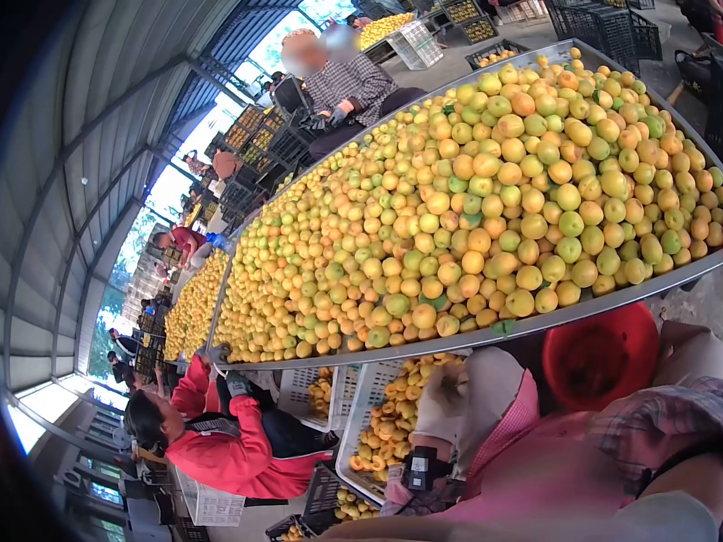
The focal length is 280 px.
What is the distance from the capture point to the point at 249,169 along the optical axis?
2.809m

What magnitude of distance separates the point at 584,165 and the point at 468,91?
0.972ft

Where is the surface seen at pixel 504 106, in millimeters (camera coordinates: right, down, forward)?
(256, -317, 403)

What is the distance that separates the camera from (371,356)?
2.057 ft

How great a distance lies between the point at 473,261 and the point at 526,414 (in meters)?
0.321

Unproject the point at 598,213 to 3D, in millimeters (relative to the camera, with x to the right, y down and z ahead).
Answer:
(403, -105, 342)

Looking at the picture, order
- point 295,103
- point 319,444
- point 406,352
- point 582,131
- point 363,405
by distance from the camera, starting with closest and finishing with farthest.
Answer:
point 582,131, point 406,352, point 363,405, point 319,444, point 295,103

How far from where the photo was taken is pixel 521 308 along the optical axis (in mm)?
406

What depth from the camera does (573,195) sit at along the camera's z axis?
1.199 feet

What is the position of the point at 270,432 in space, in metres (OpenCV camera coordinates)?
(-0.339, 0.551, 0.810)

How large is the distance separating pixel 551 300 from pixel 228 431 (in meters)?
1.152

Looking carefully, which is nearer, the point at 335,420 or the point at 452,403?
the point at 452,403

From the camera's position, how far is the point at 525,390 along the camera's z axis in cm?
42.6

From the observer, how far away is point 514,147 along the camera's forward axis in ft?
1.388

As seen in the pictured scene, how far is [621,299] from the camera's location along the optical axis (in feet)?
0.971

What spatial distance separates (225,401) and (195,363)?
0.225 meters

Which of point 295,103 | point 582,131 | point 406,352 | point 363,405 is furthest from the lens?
point 295,103

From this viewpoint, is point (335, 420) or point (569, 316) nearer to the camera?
point (569, 316)

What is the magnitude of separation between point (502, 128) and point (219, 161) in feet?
15.078

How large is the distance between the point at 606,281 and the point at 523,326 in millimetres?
175

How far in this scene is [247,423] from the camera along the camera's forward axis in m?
0.806

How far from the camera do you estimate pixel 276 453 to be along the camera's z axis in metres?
0.801

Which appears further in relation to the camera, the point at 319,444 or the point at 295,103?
the point at 295,103
